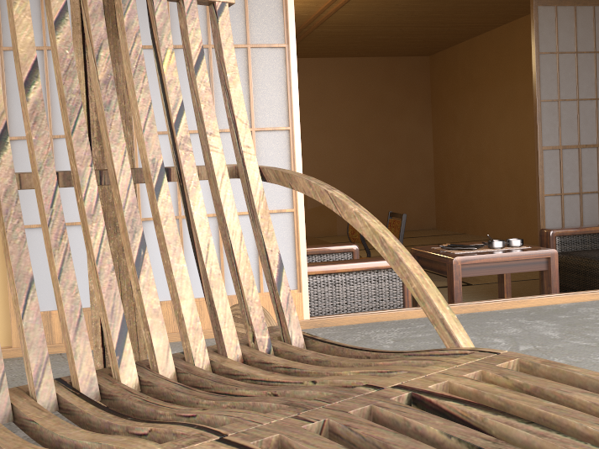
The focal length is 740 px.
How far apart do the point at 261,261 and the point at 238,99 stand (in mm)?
288

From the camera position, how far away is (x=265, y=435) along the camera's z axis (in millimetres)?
686

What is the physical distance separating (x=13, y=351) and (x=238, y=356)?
1.53 metres

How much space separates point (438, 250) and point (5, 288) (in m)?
2.10

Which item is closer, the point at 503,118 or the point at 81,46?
the point at 81,46

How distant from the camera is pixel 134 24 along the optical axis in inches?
47.8

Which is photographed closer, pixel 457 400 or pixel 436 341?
pixel 457 400

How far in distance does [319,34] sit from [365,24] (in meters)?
0.67

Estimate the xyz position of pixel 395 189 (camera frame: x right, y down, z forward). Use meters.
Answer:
(1.38, -0.50, 10.70)

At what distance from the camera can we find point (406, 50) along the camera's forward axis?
10.1m

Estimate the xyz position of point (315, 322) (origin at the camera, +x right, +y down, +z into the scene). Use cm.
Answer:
(6, 35, 264)

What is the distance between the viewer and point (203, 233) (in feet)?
3.91

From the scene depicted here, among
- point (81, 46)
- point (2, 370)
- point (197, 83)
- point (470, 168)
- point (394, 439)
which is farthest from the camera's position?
point (470, 168)

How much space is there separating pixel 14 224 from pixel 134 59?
0.34 m

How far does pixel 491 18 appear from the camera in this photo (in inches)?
319

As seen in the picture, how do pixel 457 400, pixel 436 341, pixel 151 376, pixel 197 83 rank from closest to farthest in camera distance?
1. pixel 457 400
2. pixel 151 376
3. pixel 197 83
4. pixel 436 341

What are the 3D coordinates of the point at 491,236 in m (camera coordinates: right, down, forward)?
(2.38, 0.15, 9.18)

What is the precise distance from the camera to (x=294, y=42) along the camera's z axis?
8.43 feet

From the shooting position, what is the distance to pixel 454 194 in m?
10.2

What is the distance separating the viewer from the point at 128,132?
1421mm

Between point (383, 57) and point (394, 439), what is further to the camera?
point (383, 57)

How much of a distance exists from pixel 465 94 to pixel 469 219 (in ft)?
5.32

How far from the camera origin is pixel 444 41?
9.49 meters
